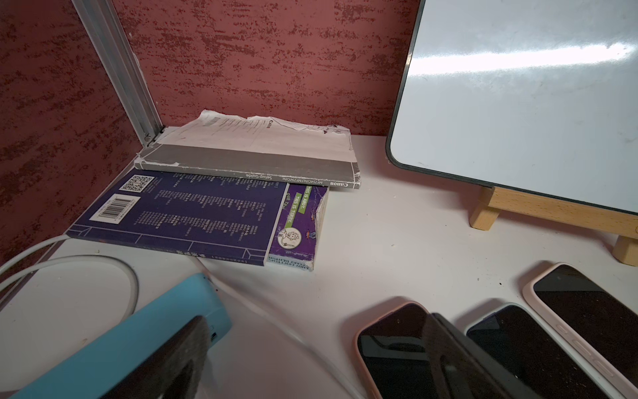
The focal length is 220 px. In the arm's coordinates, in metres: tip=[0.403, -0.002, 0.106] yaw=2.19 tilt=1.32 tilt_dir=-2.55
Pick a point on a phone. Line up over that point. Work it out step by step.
Phone: at (570, 290)
Spot straight below the gripper: (307, 382)
Error right in the image ≈ 0.251 m
Error up in the image ≈ 0.066 m
Image right, in the arm's axes = (cos(yaw), sin(yaw)) = (cos(2.19), sin(2.19)) = (-0.580, 0.814)
Image up, in the arm's axes = (-sin(yaw), cos(yaw)) = (-0.814, -0.580)
Move = error right × image right + error up × image up = 0.251 × (-0.580, 0.814) + 0.066 × (-0.814, -0.580) = (-0.199, 0.166) m
Target = tip + move = (0.403, -0.002) + (-0.199, 0.166) = (0.204, 0.164) m
Length of the move = √((-0.199)² + 0.166²) = 0.259 m
Lined up already (within 0.02 m)? 0.259 ≥ 0.02, so no
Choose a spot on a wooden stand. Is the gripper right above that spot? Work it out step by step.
Wooden stand: at (497, 198)
Spot straight below the gripper: (307, 382)
Error right in the image ≈ 0.191 m
Error up in the image ≈ 0.134 m
Image right, in the arm's axes = (cos(yaw), sin(yaw)) = (cos(2.19), sin(2.19)) = (-0.580, 0.814)
Image up, in the arm's axes = (-sin(yaw), cos(yaw)) = (-0.814, -0.580)
Move = error right × image right + error up × image up = 0.191 × (-0.580, 0.814) + 0.134 × (-0.814, -0.580) = (-0.220, 0.078) m
Target = tip + move = (0.403, -0.002) + (-0.220, 0.078) = (0.183, 0.076) m
Length of the move = √((-0.220)² + 0.078²) = 0.233 m
Lined up (within 0.02 m)? 0.233 ≥ 0.02, so no
